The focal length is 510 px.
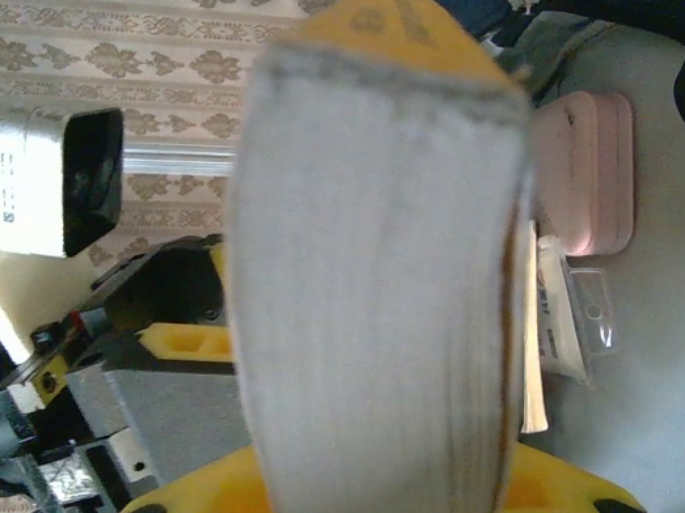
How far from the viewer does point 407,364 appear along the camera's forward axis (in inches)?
2.09

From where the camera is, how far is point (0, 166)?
0.143 m

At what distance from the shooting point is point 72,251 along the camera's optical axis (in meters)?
0.159

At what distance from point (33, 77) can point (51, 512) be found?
0.755 metres

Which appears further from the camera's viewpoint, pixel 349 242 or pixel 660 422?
pixel 660 422

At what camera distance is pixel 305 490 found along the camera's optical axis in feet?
0.185

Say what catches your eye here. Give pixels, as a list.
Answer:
- pink case (586,177)

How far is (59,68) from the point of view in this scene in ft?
2.367

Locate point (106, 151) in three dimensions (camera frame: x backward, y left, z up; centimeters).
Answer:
(-17.2, 7.8, 3.5)

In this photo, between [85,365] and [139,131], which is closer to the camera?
[85,365]

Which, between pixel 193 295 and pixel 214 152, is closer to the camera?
pixel 193 295

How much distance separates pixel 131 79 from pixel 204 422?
74.0cm

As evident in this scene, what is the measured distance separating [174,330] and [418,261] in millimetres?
112

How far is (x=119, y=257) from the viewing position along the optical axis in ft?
2.815

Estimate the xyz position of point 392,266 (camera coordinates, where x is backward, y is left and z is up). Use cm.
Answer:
(-5.1, -0.5, -0.1)

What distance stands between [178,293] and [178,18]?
1.827ft

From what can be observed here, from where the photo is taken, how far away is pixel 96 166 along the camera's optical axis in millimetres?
166

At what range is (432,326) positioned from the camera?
0.052 metres
